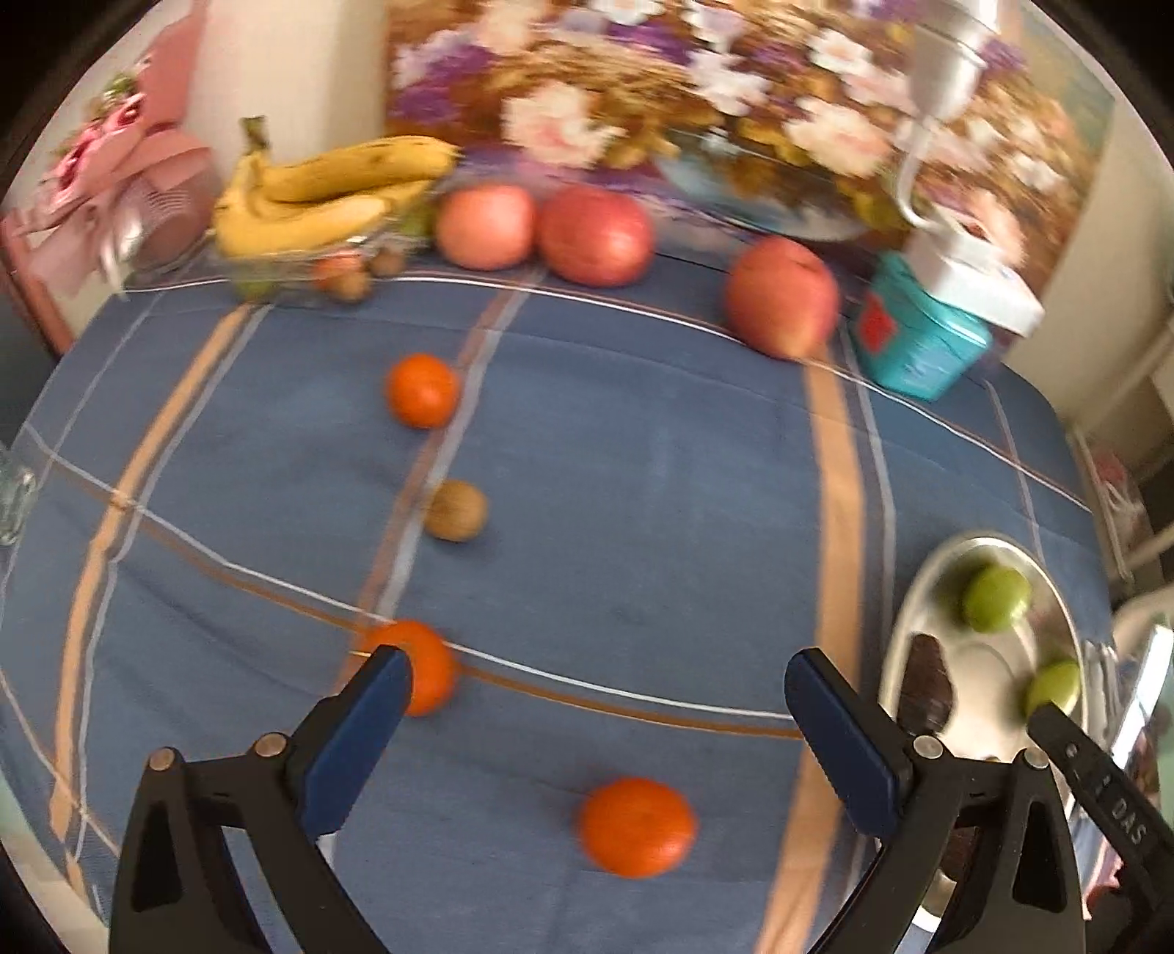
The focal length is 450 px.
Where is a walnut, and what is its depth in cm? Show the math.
Pixel: (456, 511)
Edges: (448, 541), (467, 482)
Span in pixels = √((467 − 448)² + (541 − 482)²) = 62 px
True span ≈ 2.6 cm
Distance from the camera = focal length × true span ÷ span in pixels = 450 × 2.6 ÷ 62 = 18.9 cm
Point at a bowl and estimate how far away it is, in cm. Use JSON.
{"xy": [907, 617], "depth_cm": 16.2}
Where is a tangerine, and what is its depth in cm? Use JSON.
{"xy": [637, 828], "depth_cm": 12.3}
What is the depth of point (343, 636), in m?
0.166
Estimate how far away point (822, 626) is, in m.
0.188
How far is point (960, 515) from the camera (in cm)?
22.4
